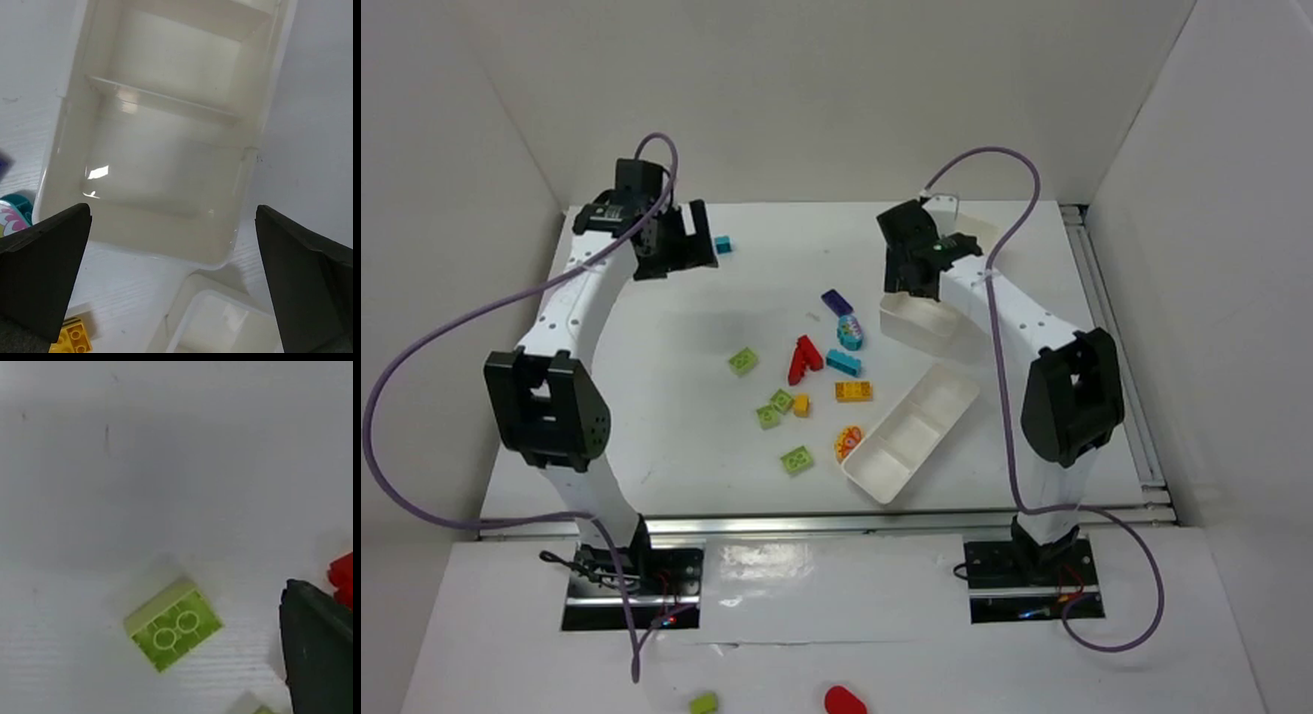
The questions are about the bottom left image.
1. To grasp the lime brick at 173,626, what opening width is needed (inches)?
approx. 1.9 in
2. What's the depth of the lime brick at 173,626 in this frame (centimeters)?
approx. 33.3 cm
